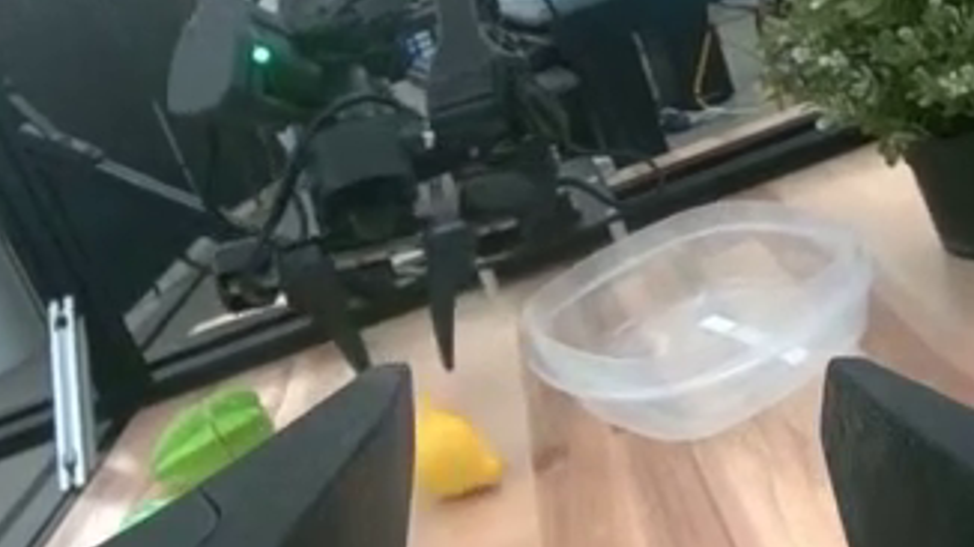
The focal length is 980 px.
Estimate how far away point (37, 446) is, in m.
0.775
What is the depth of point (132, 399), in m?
0.771
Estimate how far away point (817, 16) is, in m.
0.477
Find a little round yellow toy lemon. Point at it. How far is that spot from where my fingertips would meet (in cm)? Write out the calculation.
Where the fingertips would meet: pixel (625, 395), depth ≈ 10.9 cm
Little round yellow toy lemon: pixel (455, 461), depth ≈ 47.9 cm
Ahead = object depth - fingertip depth = 47.9 - 10.9 = 37.0 cm
Right of the fingertips ≈ -4.8 cm
Down from the fingertips ≈ 9.6 cm
Straight-line distance = √(ahead² + right² + down²) = √(37.0² + (-4.8)² + 9.6²) = 38.5 cm
